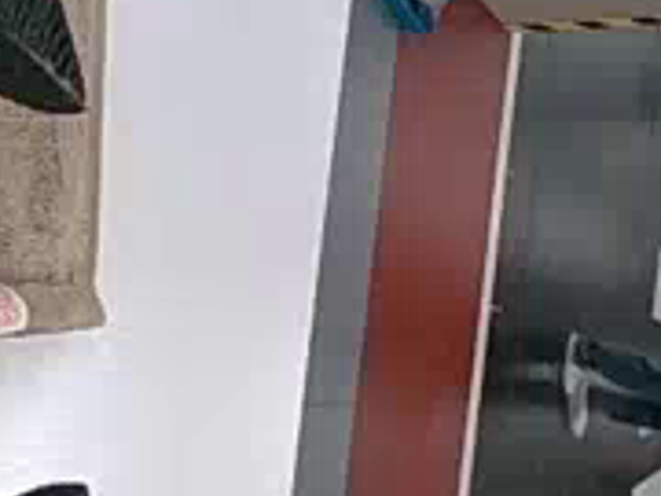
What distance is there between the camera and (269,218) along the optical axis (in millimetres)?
383

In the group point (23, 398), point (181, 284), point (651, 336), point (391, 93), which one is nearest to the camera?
point (23, 398)

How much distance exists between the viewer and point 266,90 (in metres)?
0.38

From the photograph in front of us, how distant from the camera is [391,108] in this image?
2189 mm

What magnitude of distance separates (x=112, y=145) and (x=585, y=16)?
101.32 inches

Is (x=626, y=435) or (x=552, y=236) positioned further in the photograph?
(x=626, y=435)

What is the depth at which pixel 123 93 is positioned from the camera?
1.003 feet

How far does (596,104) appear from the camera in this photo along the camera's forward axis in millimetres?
4059

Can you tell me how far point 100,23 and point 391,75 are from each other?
1937 mm

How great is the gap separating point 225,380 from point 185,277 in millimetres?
54

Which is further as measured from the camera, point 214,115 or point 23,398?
point 214,115

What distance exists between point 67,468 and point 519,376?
3.17 meters

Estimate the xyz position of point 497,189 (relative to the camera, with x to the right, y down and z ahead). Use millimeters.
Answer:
(620, -214, 2918)

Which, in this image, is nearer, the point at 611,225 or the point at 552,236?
the point at 552,236

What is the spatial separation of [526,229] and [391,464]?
1313mm

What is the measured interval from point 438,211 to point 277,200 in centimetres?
213.2

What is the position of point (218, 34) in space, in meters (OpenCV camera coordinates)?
(-0.046, -0.089, 0.347)

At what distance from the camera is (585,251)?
13.378 ft

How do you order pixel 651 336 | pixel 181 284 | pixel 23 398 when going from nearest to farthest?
pixel 23 398
pixel 181 284
pixel 651 336

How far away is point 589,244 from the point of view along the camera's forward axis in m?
4.12

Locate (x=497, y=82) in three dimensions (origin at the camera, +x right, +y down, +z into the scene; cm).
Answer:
(60.1, -58.7, 284.5)

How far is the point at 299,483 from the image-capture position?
6.238ft

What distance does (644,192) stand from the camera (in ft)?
17.46
